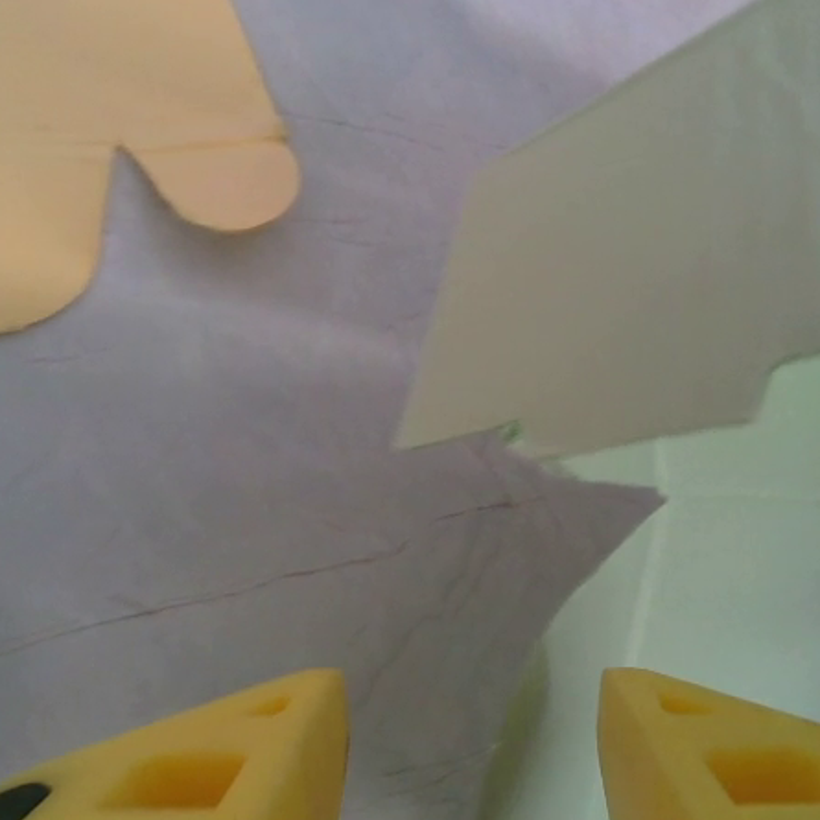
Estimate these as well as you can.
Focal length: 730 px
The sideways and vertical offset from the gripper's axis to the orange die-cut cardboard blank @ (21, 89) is 9.5 centimeters left and 7.1 centimeters up.
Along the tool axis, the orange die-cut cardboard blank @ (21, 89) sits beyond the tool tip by 10.1 centimeters.
